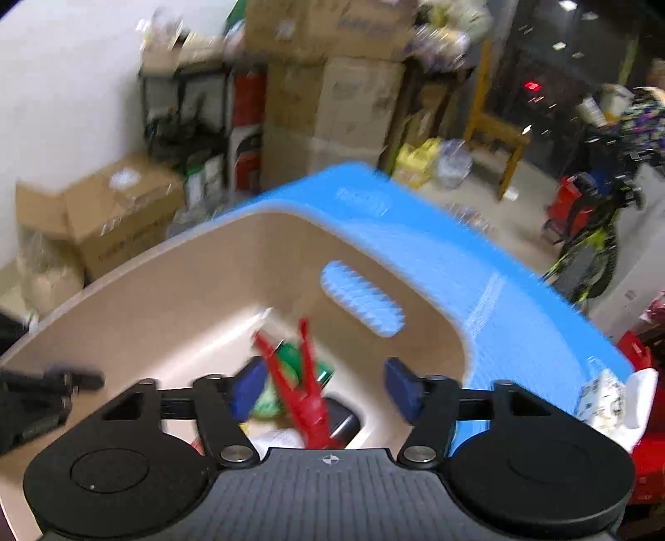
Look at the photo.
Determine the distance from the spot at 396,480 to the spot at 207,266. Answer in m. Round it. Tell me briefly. Close to 0.22 meters.
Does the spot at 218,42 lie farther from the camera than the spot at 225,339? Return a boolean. True
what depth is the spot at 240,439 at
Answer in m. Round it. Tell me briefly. Its depth is about 0.06 meters.
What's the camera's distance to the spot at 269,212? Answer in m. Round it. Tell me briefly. I'd estimate 0.24 meters.
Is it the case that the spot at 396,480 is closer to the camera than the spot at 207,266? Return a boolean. True
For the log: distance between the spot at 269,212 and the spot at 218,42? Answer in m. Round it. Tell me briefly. Best guess: 0.84 meters.
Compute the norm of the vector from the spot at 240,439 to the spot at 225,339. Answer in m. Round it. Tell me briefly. My estimate is 0.24 meters.
